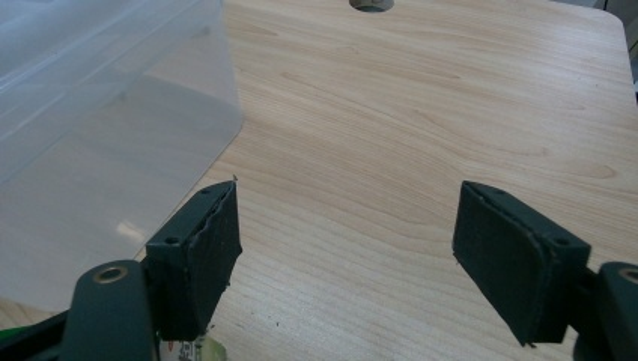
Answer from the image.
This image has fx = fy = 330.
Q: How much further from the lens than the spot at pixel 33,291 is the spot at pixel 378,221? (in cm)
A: 5.4 cm.
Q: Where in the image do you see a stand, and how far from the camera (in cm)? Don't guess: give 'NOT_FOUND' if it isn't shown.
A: NOT_FOUND
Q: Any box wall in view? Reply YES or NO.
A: YES.
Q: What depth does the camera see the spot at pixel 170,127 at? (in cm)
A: 17.5 cm.
